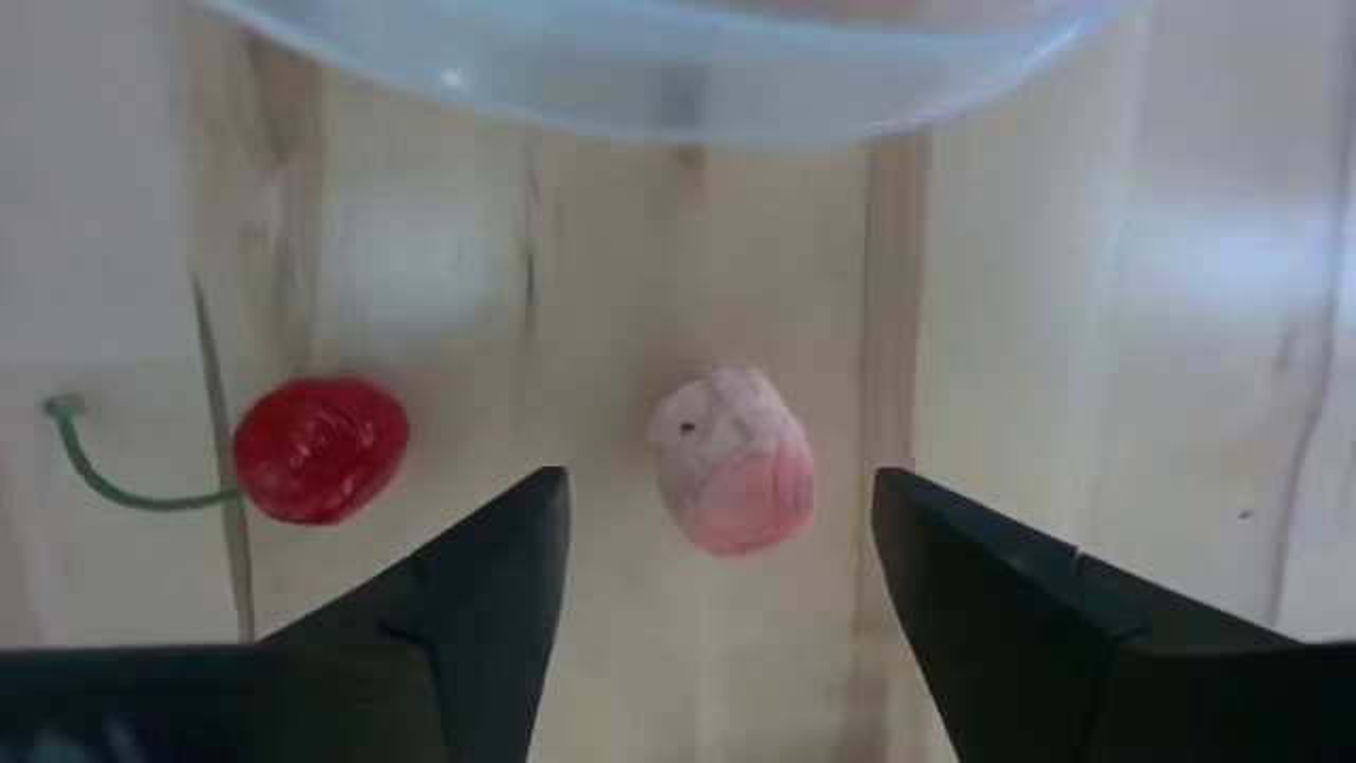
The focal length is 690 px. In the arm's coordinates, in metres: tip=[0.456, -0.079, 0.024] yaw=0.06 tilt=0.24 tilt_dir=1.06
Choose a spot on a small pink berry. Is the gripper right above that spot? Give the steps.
Small pink berry: at (729, 458)
Where the gripper would land: (737, 493)
Error right in the picture ≈ -0.002 m
Error up in the picture ≈ 0.005 m
Picture right, in the arm's axes = (cos(yaw), sin(yaw)) = (cos(0.06), sin(0.06)) = (0.998, 0.060)
Picture up, in the arm's axes = (-sin(yaw), cos(yaw)) = (-0.060, 0.998)
Move = error right × picture right + error up × picture up = -0.002 × (0.998, 0.060) + 0.005 × (-0.060, 0.998) = (-0.002, 0.005) m
Goal = tip + move = (0.456, -0.079) + (-0.002, 0.005) = (0.454, -0.074) m
Length of the move = √((-0.002)² + 0.005²) = 0.005 m
Lined up (within 0.02 m)? 0.005 < 0.02, so yes
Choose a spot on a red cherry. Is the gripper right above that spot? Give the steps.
Red cherry: at (320, 450)
Where the gripper would land: (737, 493)
Error right in the picture ≈ -0.066 m
Error up in the picture ≈ 0.008 m
Picture right, in the arm's axes = (cos(yaw), sin(yaw)) = (cos(0.06), sin(0.06)) = (0.998, 0.060)
Picture up, in the arm's axes = (-sin(yaw), cos(yaw)) = (-0.060, 0.998)
Move = error right × picture right + error up × picture up = -0.066 × (0.998, 0.060) + 0.008 × (-0.060, 0.998) = (-0.066, 0.004) m
Goal = tip + move = (0.456, -0.079) + (-0.066, 0.004) = (0.390, -0.075) m
Length of the move = √((-0.066)² + 0.004²) = 0.066 m
Lined up (within 0.02 m)? 0.066 ≥ 0.02, so no
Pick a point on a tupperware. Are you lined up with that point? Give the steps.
Tupperware: at (659, 62)
Where the gripper would land: (737, 493)
Error right in the picture ≈ -0.011 m
Error up in the picture ≈ 0.072 m
Picture right, in the arm's axes = (cos(yaw), sin(yaw)) = (cos(0.06), sin(0.06)) = (0.998, 0.060)
Picture up, in the arm's axes = (-sin(yaw), cos(yaw)) = (-0.060, 0.998)
Move = error right × picture right + error up × picture up = -0.011 × (0.998, 0.060) + 0.072 × (-0.060, 0.998) = (-0.015, 0.071) m
Goal = tip + move = (0.456, -0.079) + (-0.015, 0.071) = (0.441, -0.008) m
Length of the move = √((-0.015)² + 0.071²) = 0.073 m
Lined up (within 0.02 m)? 0.073 ≥ 0.02, so no
